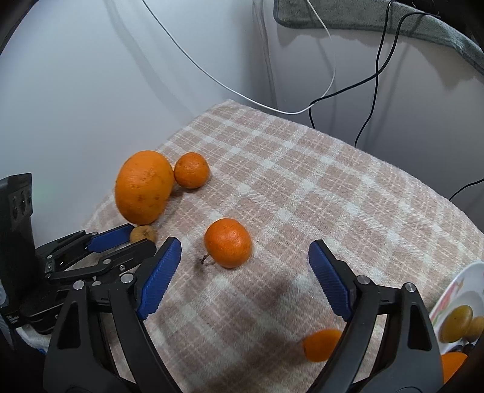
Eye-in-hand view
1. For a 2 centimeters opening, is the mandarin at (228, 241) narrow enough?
no
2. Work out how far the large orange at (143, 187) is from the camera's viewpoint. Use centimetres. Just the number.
14.4
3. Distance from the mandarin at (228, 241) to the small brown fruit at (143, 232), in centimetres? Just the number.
9.2
